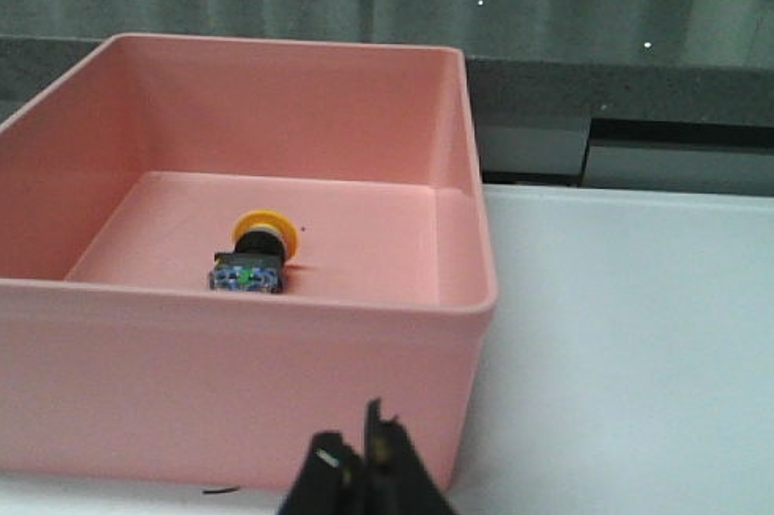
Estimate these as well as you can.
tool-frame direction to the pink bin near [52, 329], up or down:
down
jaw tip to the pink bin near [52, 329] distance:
199 mm
